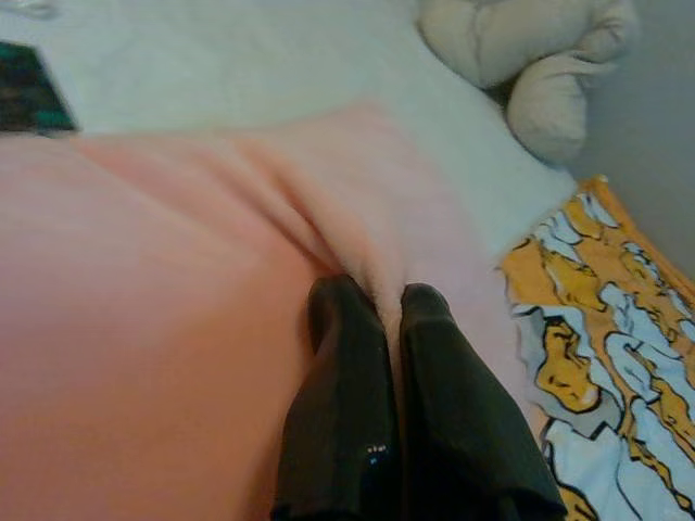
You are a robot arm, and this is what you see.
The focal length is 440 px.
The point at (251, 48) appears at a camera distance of 56.1 cm.
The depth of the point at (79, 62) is 38.3 cm.
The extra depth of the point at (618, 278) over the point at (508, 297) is 27.1 cm.
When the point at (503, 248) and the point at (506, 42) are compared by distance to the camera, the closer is the point at (503, 248).
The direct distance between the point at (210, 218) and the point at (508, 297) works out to 48.2 cm.
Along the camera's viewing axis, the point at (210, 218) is 11.3 cm out.
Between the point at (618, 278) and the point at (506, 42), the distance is 54.8 cm.
